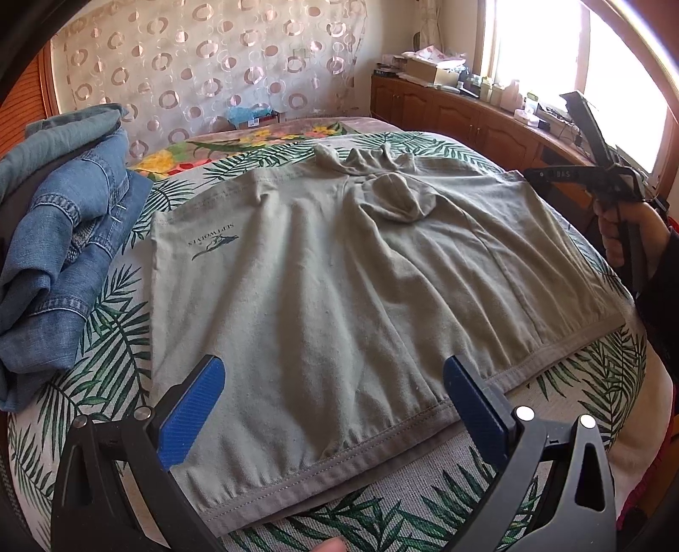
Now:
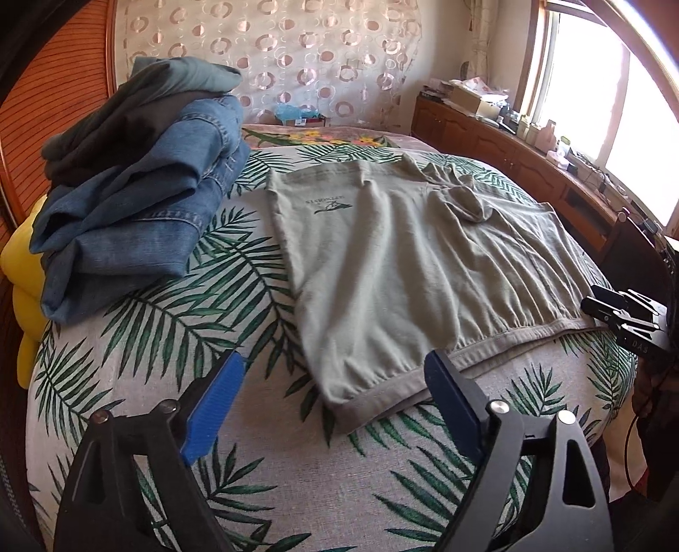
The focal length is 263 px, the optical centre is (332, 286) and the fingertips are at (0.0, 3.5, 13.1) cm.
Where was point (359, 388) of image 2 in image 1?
[200, 507]
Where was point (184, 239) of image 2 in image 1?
[63, 330]
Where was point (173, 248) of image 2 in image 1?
[55, 343]
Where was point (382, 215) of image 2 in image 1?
[267, 246]
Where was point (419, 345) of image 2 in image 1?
[286, 447]
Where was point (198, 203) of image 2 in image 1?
[76, 281]
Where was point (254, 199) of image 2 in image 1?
[143, 251]
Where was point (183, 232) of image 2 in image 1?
[61, 322]
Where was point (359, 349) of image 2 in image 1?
[208, 455]
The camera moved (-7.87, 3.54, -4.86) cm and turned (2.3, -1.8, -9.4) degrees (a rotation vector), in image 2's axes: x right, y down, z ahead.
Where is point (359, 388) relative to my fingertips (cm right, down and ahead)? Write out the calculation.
Match in image 1: (200, 507)
Lens distortion: too large to triangulate
Estimated depth ~ 11.7 cm
Right of the camera ~ 1.3 cm
Down from the camera ~ 4.8 cm
From the fingertips = (right, down, depth) - fingertips = (1.3, 4.8, 11.7) - (0.0, 3.5, 13.1) = (1.3, 1.3, -1.4) cm
Between the fingers? yes
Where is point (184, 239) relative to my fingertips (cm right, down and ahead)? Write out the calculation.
Match in image 1: (63, 330)
Lens distortion: too large to triangulate
Estimated depth ~ 15.5 cm
Right of the camera ~ -10.0 cm
Down from the camera ~ -3.2 cm
From the fingertips = (right, down, depth) - fingertips = (-10.0, -3.2, 15.5) - (0.0, 3.5, 13.1) = (-10.0, -6.7, 2.4) cm
Between the fingers? no
